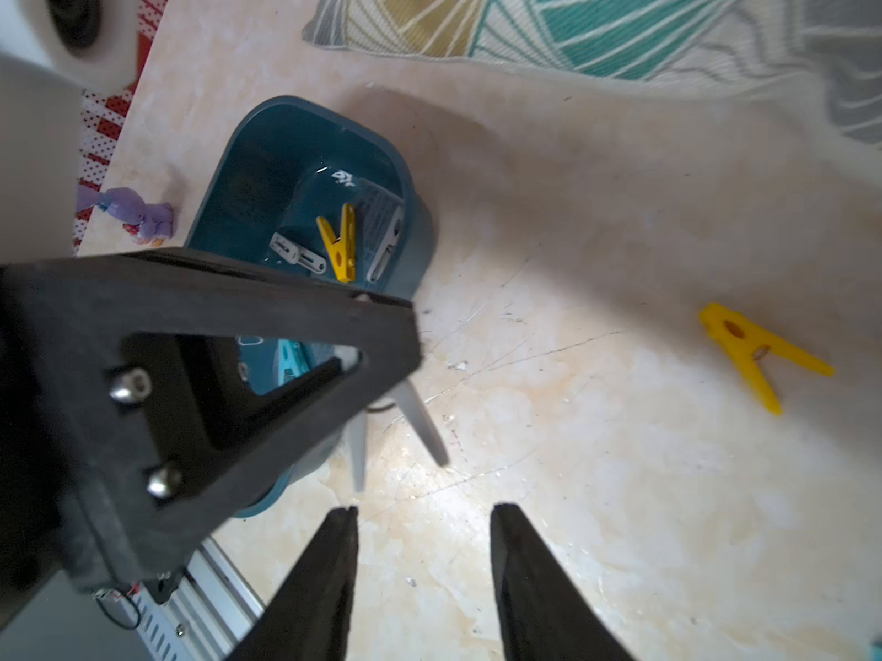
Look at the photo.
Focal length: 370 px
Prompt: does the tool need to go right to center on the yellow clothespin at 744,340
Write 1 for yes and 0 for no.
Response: 1

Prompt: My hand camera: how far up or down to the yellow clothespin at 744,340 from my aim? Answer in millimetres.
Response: up: 1 millimeter

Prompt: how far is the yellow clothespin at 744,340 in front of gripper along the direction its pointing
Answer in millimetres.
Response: roughly 99 millimeters

